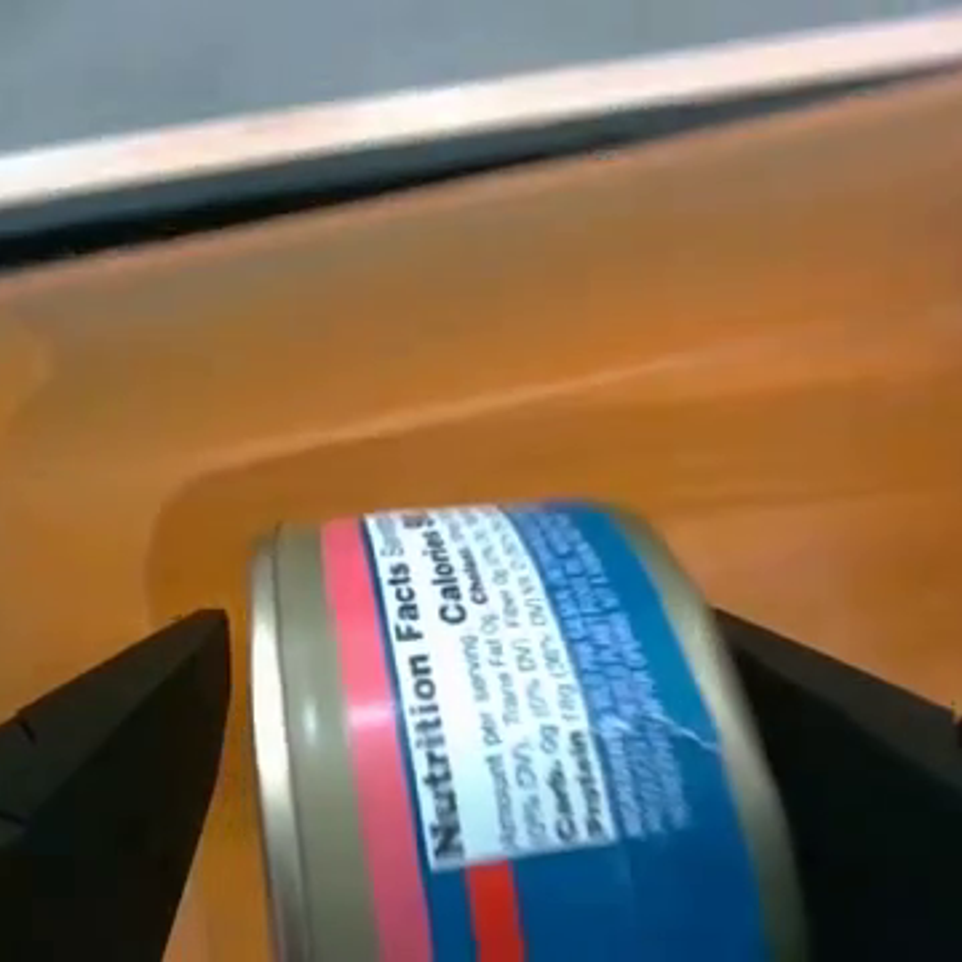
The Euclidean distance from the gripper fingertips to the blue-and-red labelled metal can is 37 millimetres.
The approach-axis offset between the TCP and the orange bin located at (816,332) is 65 millimetres.
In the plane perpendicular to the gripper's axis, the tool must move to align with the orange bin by 71 millimetres to the right and 28 millimetres up.
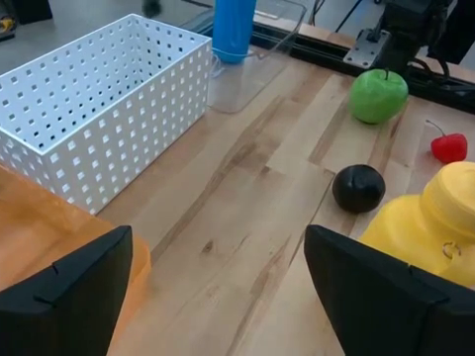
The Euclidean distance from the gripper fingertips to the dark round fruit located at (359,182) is 316 millimetres.
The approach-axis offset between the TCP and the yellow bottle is 74 millimetres.
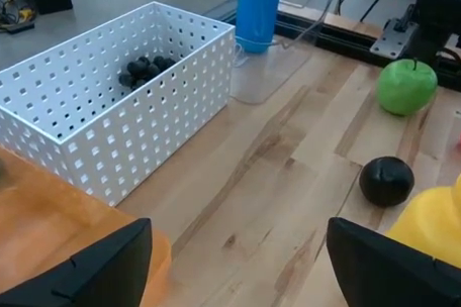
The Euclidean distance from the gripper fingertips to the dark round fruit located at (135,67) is 414 millimetres.
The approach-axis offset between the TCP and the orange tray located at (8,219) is 220 millimetres.
